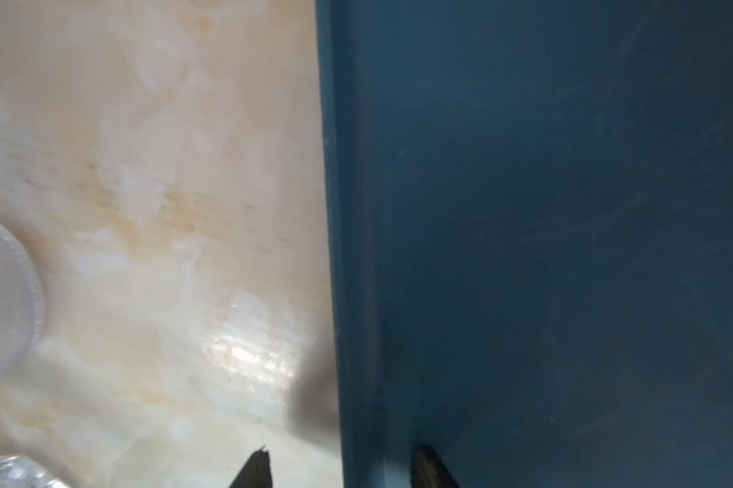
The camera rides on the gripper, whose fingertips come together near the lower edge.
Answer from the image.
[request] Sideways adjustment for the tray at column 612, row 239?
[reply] Right: 6.0 cm.
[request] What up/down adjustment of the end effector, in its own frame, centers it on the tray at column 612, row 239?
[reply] Up: 5.9 cm.
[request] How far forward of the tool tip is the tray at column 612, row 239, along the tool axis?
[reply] 1.2 cm.
